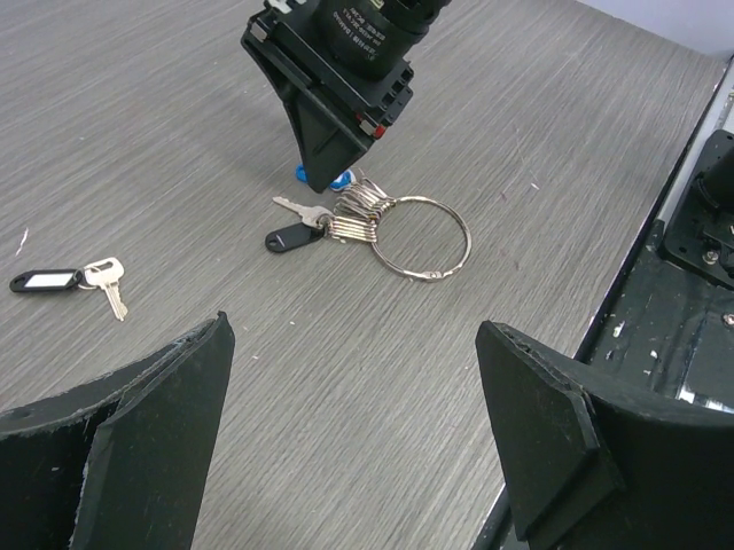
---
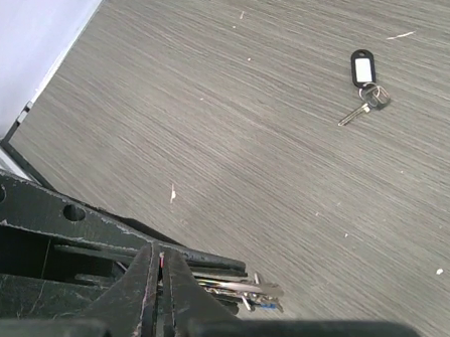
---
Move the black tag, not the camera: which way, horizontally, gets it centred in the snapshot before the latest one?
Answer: right
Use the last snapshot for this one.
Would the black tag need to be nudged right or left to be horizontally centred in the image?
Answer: left
